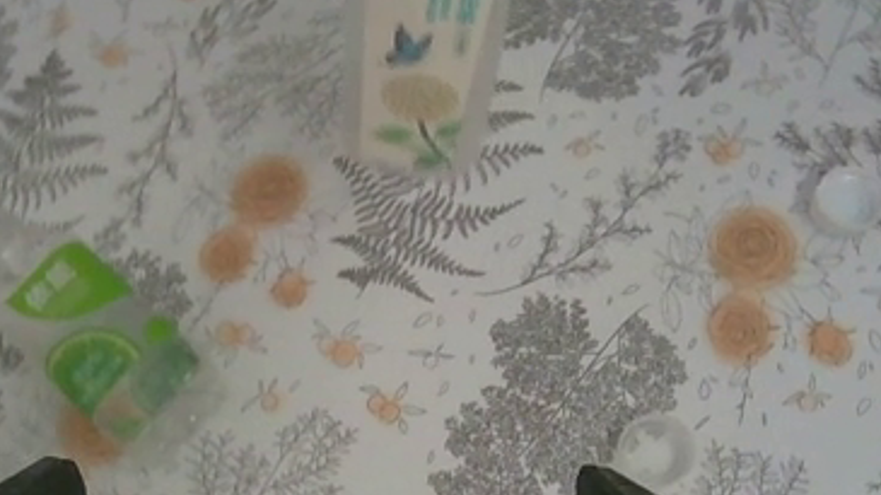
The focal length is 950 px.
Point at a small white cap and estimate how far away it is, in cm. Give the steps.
Pixel: (848, 201)
Edges: (841, 234), (856, 171)
Span in pixels = sqrt((856 - 841)**2 + (234 - 171)**2) = 65 px
True span ~ 3.1 cm
Distance = focal length * true span / span in pixels = 950 * 3.1 / 65 = 45.3 cm
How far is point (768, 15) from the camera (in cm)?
47.5
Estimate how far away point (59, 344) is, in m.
0.426
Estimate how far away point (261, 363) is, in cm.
46.7
